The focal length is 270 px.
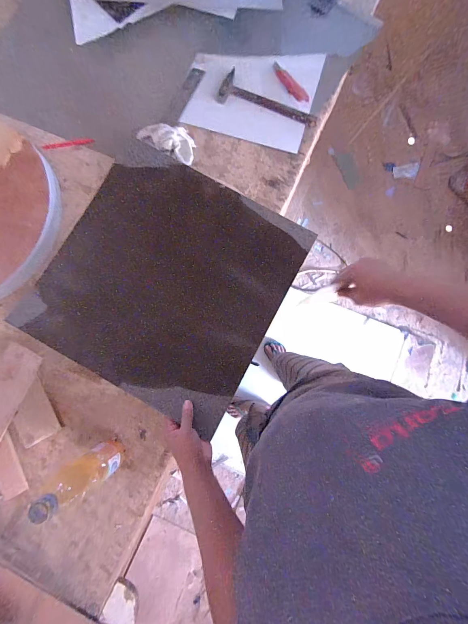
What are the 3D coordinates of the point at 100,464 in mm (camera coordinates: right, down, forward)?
(-249, 285, 505)

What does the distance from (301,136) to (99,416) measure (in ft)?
2.824

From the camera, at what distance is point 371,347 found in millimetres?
1396

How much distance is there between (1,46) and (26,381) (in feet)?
3.058

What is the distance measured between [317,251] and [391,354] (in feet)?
2.168

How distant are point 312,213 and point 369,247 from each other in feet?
1.221

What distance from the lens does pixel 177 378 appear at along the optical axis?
57.7cm

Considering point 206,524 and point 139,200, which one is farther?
point 139,200

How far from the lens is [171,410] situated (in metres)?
0.563

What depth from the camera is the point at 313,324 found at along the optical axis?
4.938ft

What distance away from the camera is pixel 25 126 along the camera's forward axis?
0.671m

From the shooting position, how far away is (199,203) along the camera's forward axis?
2.014ft

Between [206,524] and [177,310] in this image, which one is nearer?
[206,524]

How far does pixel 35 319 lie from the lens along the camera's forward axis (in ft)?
1.922

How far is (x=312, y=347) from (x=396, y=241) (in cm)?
71.8

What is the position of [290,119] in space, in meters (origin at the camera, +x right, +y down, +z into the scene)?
(0.150, -0.515, 0.725)

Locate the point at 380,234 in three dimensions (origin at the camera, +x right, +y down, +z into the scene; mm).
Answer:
(787, -416, 1452)

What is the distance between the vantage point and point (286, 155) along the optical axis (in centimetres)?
71.7

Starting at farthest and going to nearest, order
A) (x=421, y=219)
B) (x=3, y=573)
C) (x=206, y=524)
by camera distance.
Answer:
(x=421, y=219) → (x=3, y=573) → (x=206, y=524)

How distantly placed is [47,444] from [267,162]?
2.827ft

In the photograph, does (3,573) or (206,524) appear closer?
(206,524)

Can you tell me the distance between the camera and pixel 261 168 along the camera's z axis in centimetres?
71.4

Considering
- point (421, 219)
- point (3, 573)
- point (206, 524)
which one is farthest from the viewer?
point (421, 219)
